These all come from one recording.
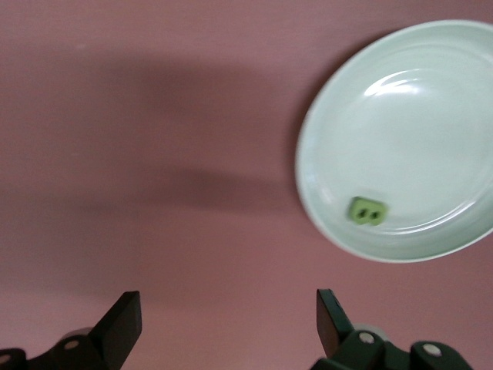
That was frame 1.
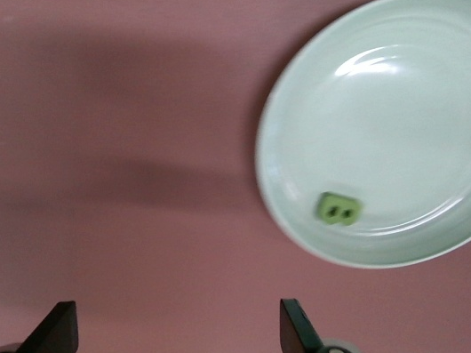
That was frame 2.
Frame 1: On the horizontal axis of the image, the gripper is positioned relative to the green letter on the left.
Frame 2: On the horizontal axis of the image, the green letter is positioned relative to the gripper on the right.
